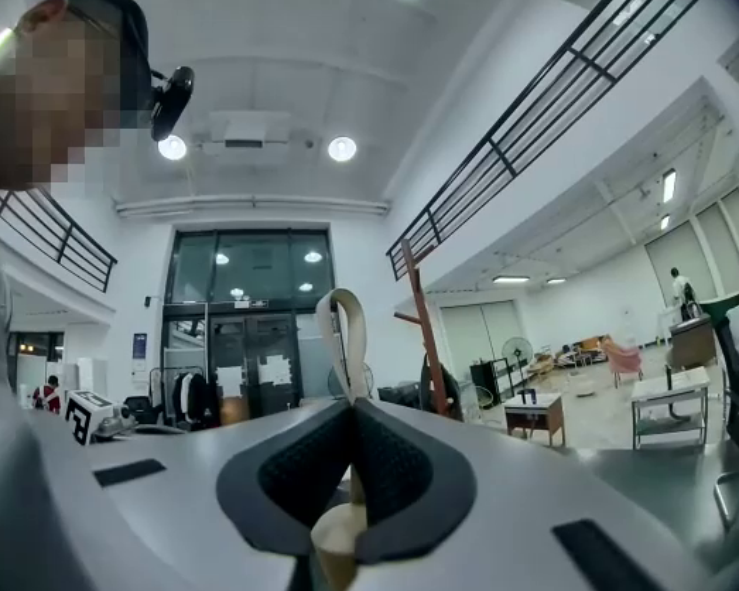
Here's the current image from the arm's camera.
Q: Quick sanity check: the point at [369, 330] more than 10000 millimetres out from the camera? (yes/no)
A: No
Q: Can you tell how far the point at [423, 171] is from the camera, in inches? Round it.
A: ~144 inches
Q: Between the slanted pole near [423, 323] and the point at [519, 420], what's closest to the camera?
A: The slanted pole near [423, 323]
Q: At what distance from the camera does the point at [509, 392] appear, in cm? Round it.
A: ~427 centimetres
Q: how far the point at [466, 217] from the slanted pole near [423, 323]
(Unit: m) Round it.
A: ~2.78 metres
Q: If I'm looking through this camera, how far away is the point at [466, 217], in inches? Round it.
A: ~112 inches
